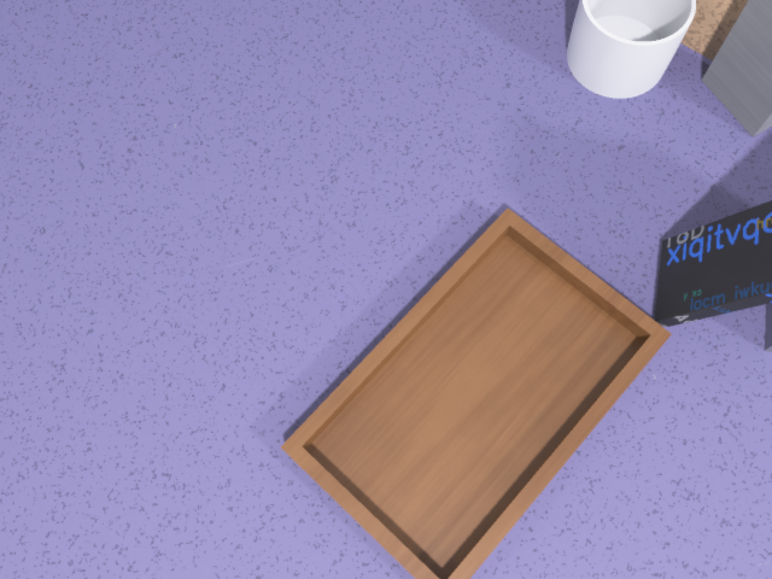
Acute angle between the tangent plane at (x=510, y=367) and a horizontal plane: 0 deg
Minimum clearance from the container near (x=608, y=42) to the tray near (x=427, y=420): 10.5 cm
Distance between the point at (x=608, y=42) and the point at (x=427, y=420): 23.4 cm
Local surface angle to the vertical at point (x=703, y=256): 28 deg
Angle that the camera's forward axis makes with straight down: 20 deg
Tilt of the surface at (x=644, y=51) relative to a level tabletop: 89 deg
